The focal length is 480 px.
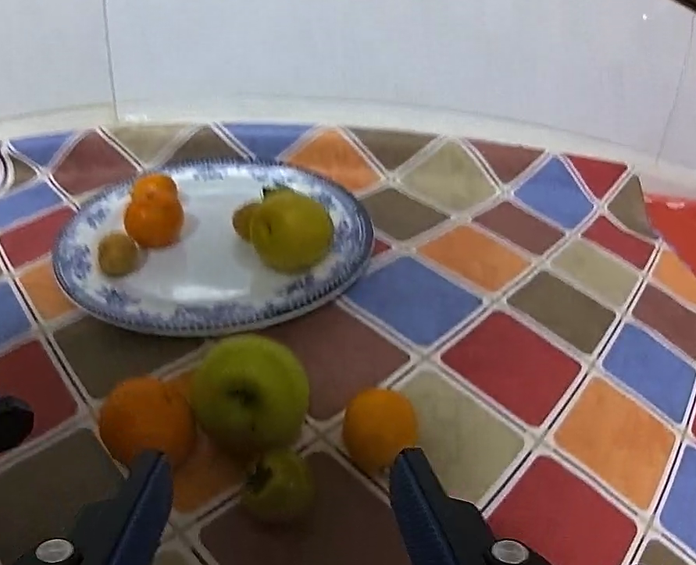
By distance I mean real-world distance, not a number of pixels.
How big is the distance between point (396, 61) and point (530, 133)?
0.154 meters

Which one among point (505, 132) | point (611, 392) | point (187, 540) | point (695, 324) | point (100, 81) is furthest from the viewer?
point (505, 132)

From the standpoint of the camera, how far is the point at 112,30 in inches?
14.05

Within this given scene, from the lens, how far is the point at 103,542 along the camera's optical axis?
0.230 ft

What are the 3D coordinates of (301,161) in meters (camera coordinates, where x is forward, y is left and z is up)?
(0.414, 0.039, 0.106)

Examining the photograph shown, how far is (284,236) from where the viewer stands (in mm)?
280

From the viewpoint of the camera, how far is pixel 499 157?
17.03 inches

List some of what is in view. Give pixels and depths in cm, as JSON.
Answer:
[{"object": "checkered cloth", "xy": [547, 353], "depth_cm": 27.3}, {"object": "green apple", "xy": [251, 392], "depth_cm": 17.8}, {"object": "small green fruit", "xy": [278, 485], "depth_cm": 16.3}, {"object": "orange", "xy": [147, 420], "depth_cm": 16.8}, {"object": "small brownish fruit", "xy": [118, 253], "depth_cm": 27.4}, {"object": "yellow apple", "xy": [294, 229], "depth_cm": 28.0}]

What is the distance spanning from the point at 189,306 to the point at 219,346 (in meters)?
0.079

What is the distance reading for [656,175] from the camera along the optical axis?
47.8 centimetres

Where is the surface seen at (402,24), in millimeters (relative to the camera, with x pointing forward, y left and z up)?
(388, -55, 231)

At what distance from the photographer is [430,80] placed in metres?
0.422

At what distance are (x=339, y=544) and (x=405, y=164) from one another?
0.334 m

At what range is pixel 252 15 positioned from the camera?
0.371 metres

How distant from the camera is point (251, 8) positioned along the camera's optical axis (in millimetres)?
367

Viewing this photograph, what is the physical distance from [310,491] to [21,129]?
0.449 m

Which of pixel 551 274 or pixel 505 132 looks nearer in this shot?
pixel 551 274

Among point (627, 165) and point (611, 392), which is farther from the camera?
point (627, 165)
